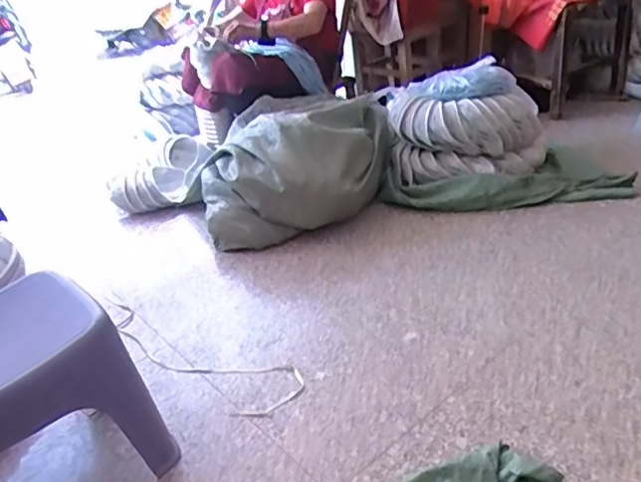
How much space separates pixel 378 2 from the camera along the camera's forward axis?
7.832ft

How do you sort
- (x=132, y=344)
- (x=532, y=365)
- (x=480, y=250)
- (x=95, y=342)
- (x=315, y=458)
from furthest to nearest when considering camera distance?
(x=480, y=250) > (x=132, y=344) > (x=532, y=365) > (x=315, y=458) > (x=95, y=342)

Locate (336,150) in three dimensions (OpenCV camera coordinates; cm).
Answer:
(4.8, -26.4, 170.9)

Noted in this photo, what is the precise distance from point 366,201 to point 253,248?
0.40 metres

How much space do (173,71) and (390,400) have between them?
1.97m

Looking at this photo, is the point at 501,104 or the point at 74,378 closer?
the point at 74,378

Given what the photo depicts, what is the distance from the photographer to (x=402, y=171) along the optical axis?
1.90 metres

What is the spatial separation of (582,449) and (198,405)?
2.416 ft

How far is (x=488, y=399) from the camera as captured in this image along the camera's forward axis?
1.15 metres

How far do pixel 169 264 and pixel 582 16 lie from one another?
210.0 centimetres

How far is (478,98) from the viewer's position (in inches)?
73.17

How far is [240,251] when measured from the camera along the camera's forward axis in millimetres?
1716

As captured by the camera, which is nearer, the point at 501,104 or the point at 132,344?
the point at 132,344

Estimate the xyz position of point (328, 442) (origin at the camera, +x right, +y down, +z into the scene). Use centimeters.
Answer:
(1.6, 38.0, 110.0)

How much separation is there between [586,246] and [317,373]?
0.83m

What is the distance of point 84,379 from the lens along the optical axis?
3.169 ft

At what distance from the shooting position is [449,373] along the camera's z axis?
1.22 m

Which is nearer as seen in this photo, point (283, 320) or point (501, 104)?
point (283, 320)

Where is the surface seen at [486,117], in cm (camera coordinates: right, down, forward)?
(52.4, -39.2, 184.4)

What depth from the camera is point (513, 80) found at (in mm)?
1880

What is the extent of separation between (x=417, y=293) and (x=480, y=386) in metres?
0.35

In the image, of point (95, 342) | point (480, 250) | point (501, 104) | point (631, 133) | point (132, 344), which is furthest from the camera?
point (631, 133)

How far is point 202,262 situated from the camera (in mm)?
1688
